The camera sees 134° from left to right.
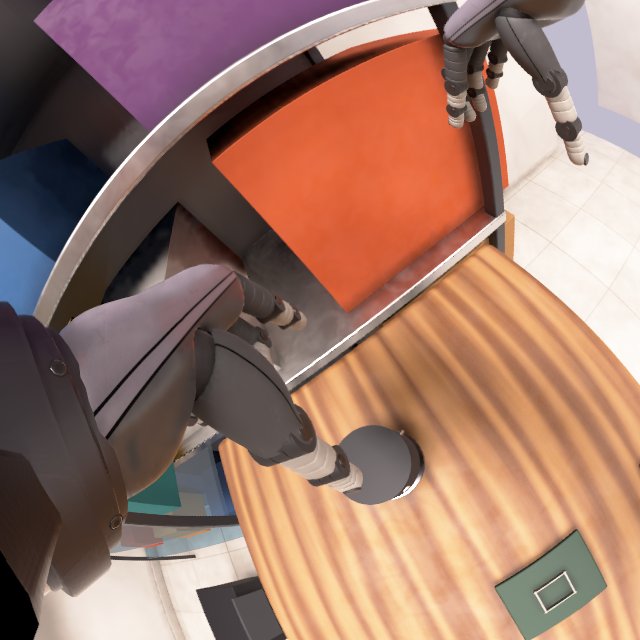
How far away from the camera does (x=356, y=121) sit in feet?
0.99

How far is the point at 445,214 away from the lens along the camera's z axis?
476 millimetres

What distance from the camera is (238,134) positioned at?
29.9 cm

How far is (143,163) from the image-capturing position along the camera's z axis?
20.5 centimetres

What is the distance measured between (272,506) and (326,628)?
0.636ft

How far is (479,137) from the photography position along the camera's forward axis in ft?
1.12

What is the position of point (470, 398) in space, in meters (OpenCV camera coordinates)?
(0.165, 0.086, 0.262)

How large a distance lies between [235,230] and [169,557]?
71.58 inches

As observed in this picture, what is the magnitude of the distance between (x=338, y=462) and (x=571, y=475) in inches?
10.44

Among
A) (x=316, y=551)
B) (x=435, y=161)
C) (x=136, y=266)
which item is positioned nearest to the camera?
(x=316, y=551)

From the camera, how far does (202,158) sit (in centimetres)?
64.4

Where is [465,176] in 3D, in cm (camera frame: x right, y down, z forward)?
(28.2, -27.8, 42.9)

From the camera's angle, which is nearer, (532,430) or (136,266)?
(532,430)

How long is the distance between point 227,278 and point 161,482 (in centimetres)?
61.3

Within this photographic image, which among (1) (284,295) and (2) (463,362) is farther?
(1) (284,295)

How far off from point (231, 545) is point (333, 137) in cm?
178.4

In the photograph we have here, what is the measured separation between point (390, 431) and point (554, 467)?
187 mm

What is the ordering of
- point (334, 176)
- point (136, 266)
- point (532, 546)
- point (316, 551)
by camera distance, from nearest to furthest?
point (532, 546)
point (316, 551)
point (334, 176)
point (136, 266)

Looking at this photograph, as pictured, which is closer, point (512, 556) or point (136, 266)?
point (512, 556)

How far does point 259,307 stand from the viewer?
5.77 inches

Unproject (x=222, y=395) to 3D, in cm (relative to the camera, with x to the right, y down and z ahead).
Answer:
(-2.7, 2.1, 7.2)

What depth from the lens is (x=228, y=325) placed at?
0.341 ft

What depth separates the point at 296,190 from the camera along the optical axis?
1.134ft
